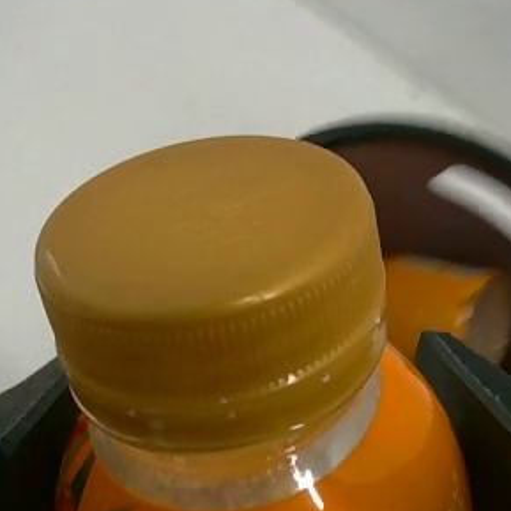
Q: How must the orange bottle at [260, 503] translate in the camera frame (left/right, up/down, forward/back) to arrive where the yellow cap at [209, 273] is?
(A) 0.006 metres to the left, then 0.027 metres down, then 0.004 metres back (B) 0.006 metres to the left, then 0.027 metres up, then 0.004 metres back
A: B
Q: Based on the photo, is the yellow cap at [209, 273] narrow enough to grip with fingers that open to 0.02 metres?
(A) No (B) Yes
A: A
